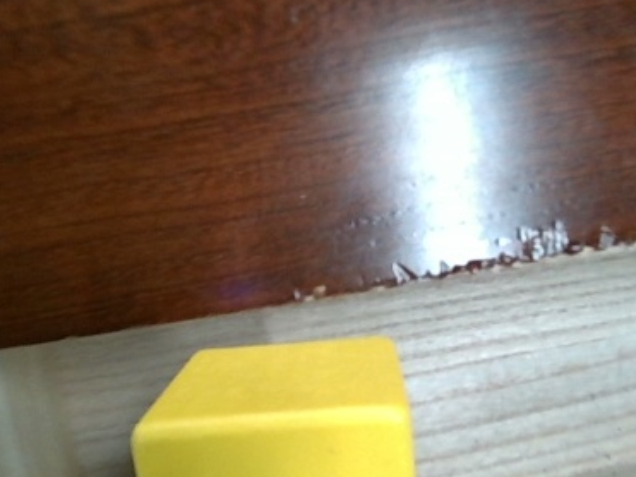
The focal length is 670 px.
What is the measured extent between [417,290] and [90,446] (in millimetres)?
137

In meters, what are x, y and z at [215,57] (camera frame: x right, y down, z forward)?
(-0.025, -0.043, 0.168)

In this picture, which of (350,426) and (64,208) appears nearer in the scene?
(350,426)

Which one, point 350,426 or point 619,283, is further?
point 619,283

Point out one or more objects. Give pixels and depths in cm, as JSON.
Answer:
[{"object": "tray", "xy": [607, 359], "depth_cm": 26.4}]

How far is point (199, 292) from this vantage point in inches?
6.53

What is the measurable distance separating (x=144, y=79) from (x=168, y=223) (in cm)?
3.5

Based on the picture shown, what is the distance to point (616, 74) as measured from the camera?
176mm

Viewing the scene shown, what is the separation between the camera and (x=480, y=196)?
172mm

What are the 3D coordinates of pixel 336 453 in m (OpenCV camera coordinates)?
(0.003, 0.038, 0.114)

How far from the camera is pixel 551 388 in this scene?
0.857 feet

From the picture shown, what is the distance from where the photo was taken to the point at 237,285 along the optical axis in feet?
0.546

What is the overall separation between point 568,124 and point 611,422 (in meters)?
0.149

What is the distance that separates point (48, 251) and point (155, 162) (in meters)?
0.033

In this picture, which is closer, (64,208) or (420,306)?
(64,208)

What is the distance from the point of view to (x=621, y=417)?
264mm

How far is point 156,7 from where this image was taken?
16.7 cm

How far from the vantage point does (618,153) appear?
0.577ft
